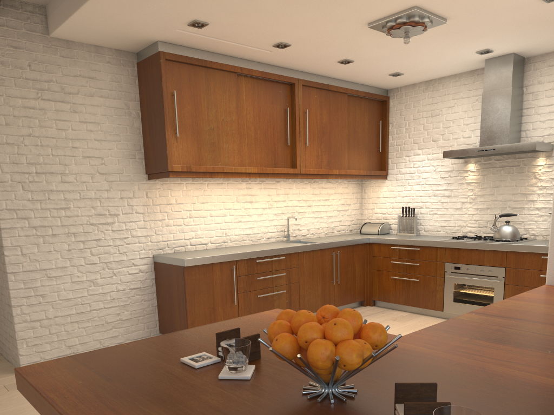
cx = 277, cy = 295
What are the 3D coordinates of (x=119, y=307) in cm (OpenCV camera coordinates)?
(-155, 12, 463)

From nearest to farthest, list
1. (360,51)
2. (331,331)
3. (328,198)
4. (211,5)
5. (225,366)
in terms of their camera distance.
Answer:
(331,331), (225,366), (211,5), (360,51), (328,198)

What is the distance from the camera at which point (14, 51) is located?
377cm

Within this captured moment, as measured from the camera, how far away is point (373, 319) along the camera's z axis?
18.4 feet

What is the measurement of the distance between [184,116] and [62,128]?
1056mm

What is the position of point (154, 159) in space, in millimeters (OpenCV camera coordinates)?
(-1156, -1286, 4449)

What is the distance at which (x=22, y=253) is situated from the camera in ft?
13.1

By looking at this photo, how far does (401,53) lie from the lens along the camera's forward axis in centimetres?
467

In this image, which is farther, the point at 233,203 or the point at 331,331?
the point at 233,203

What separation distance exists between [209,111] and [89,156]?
1.19 m

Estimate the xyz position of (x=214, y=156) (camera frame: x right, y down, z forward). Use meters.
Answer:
(-0.61, -1.36, 4.62)

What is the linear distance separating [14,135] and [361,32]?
3028 mm

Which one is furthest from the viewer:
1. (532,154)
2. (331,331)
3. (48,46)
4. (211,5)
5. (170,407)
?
(532,154)

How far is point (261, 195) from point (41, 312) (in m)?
2.74

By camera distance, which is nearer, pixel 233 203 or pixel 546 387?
pixel 546 387

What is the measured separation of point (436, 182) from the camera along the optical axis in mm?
5929

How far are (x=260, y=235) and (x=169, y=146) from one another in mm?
1733

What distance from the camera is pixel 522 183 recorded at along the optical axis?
5172mm

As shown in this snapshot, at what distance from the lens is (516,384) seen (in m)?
1.26

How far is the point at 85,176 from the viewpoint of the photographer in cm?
425

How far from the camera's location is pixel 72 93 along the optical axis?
4.09 meters

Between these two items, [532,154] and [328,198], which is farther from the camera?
[328,198]

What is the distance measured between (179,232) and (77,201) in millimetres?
1067
